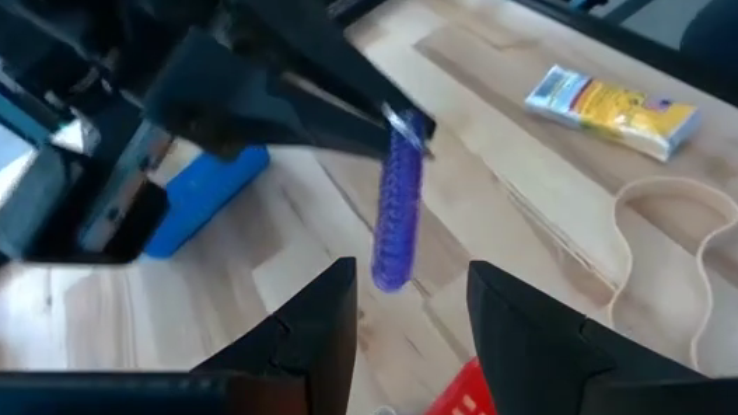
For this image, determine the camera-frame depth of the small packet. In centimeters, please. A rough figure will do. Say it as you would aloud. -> twenty-six centimetres
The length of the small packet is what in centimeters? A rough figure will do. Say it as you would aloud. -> ten centimetres
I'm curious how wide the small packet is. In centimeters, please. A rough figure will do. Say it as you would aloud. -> three centimetres
